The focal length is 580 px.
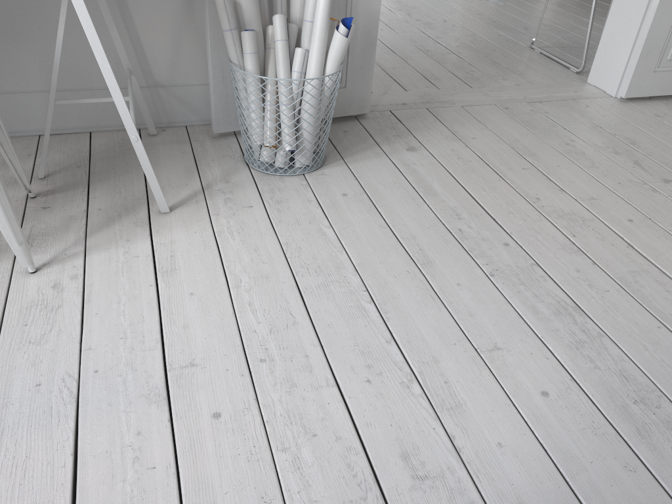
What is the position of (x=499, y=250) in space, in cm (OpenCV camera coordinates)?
(48, 0, 171)

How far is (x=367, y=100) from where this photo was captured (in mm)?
2394

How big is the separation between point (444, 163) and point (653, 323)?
3.05 feet

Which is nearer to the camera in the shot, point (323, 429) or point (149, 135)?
point (323, 429)

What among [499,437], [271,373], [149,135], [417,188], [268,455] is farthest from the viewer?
[149,135]

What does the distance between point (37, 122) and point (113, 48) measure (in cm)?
39

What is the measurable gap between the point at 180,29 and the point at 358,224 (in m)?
0.99

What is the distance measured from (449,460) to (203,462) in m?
0.46

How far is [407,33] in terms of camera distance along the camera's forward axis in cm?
358

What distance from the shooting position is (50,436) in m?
1.10

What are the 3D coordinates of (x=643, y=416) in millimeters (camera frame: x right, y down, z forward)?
(652, 353, 1234)

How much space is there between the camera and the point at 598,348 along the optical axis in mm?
1393

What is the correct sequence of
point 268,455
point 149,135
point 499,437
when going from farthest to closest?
point 149,135, point 499,437, point 268,455

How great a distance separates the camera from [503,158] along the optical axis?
7.27 feet

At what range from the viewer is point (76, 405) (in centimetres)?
116

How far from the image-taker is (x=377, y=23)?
87.6 inches

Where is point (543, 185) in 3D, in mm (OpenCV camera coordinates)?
(737, -229, 2065)

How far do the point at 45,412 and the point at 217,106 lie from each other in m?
1.29

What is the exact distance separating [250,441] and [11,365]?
21.6 inches

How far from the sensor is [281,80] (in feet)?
5.76

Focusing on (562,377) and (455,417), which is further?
(562,377)

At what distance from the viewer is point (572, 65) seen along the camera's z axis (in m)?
3.26

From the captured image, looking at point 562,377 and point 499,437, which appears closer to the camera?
point 499,437
